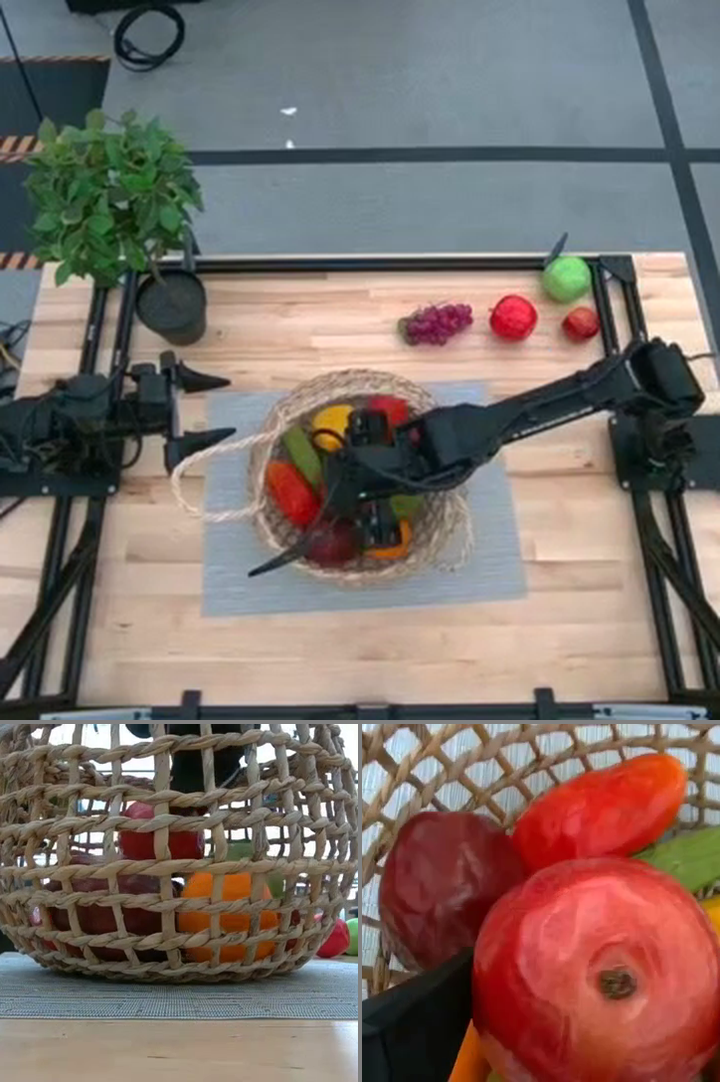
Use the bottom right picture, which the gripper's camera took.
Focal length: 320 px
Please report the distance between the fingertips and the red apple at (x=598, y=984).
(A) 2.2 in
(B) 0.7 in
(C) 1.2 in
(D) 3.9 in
C
